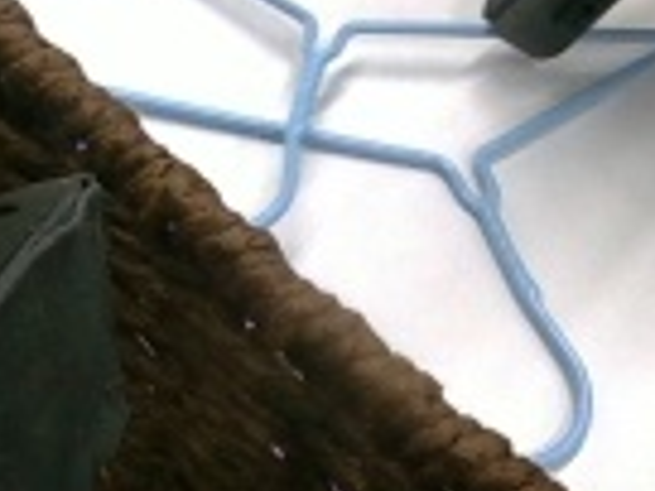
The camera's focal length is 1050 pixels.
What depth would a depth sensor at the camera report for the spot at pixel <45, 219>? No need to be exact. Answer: Close to 100mm.
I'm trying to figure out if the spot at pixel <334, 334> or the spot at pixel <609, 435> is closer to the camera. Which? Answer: The nearer one is the spot at pixel <334, 334>.
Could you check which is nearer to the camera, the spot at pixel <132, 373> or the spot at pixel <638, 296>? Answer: The spot at pixel <132, 373> is nearer.
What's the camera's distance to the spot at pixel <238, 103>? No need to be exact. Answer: The camera is 313mm from the spot at pixel <238, 103>.
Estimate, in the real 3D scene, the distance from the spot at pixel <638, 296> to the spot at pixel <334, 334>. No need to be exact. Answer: roughly 193mm
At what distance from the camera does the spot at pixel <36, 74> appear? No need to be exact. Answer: Estimated at 143mm.
